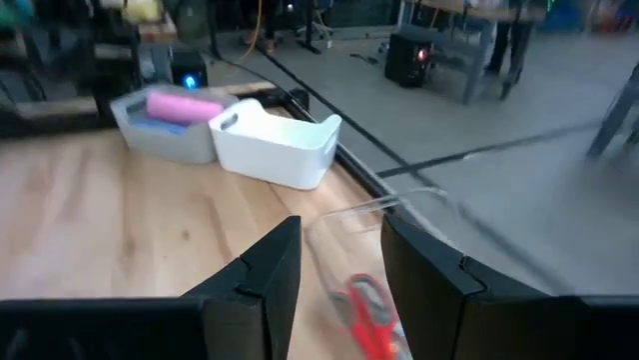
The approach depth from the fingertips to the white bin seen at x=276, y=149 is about 37.9 centimeters.
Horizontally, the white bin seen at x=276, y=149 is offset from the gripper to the left.
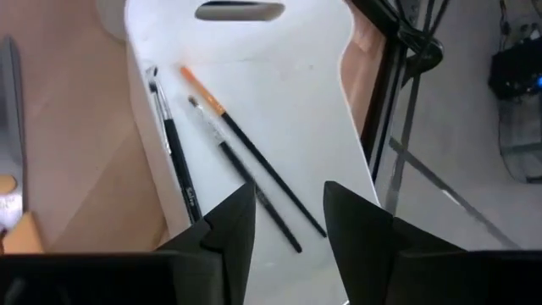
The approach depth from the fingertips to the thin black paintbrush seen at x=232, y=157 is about 9.6 centimeters.
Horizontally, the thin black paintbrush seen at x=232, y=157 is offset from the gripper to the left.
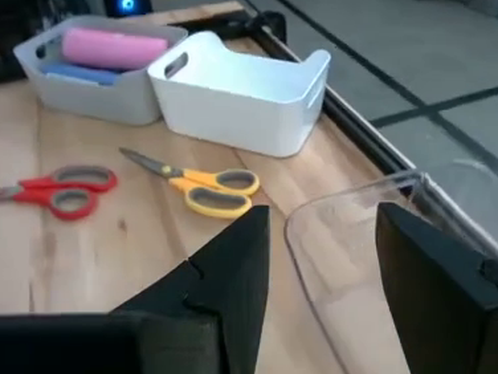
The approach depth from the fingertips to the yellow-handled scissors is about 31.1 centimeters.
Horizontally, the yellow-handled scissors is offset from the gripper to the left.
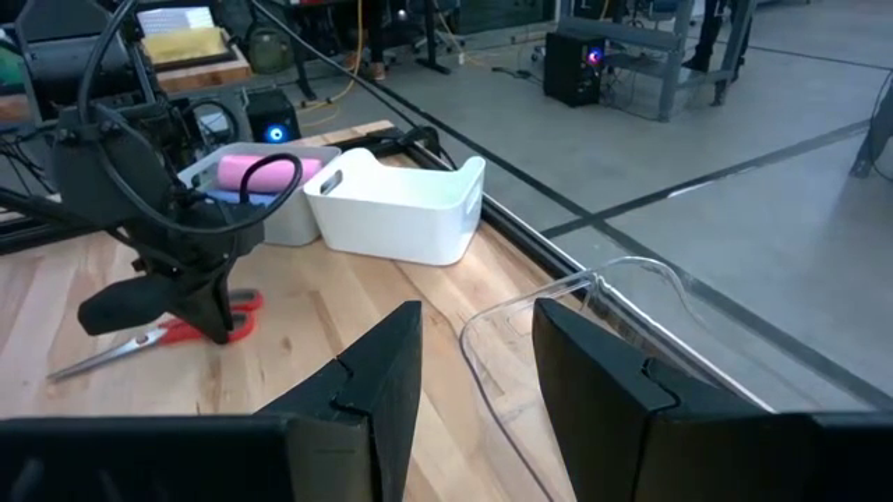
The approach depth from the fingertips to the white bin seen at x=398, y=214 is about 38.1 centimeters.
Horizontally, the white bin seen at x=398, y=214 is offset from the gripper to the left.
